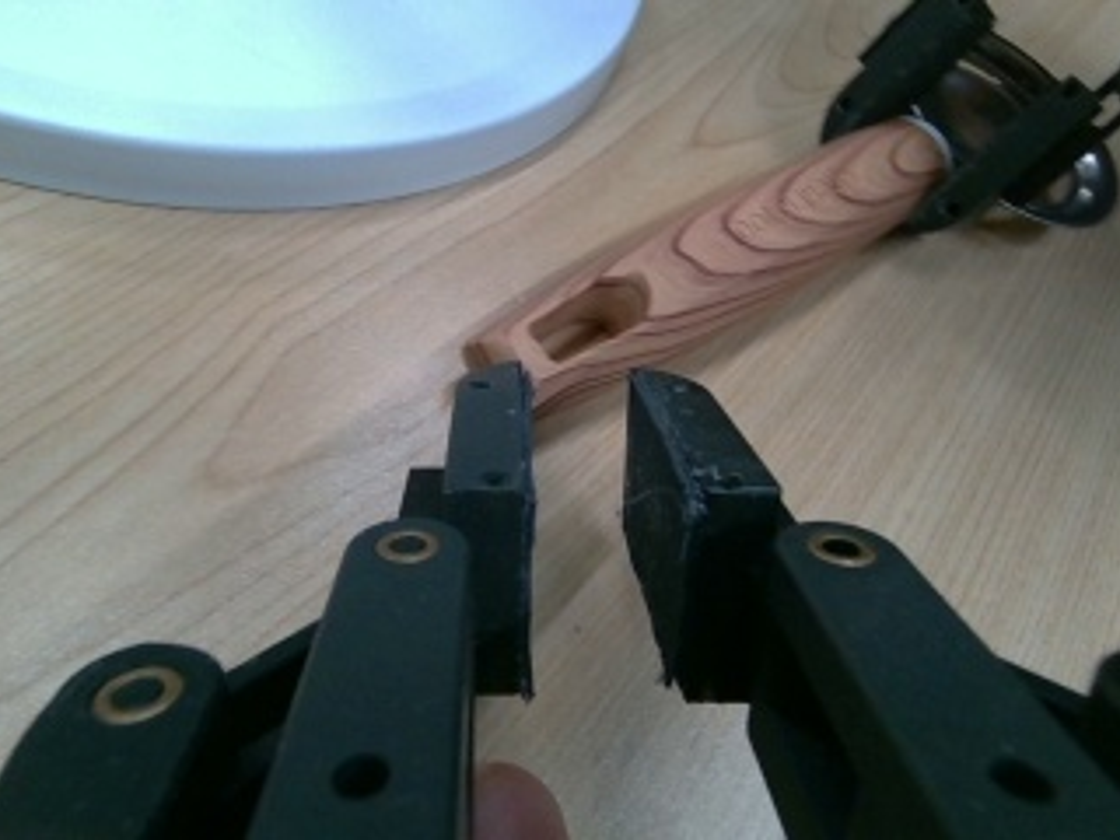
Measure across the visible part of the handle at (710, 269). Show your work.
Actual size: about 1.9 cm
Edge pixels: (684, 218), (734, 314)
Apparent size = sqrt((734 - 684)^2 + (314 - 218)^2) = 108 px
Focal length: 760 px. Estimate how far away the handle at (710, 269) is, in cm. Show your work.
Depth = focal length * actual size / apparent size = 760 * 1.9 / 108 = 13.4 cm
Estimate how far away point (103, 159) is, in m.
0.110
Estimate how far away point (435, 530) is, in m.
0.069
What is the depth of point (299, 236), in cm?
12.3
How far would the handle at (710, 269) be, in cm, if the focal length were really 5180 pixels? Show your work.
Depth = focal length * actual size / apparent size = 5180 * 1.9 / 108 = 91.1 cm
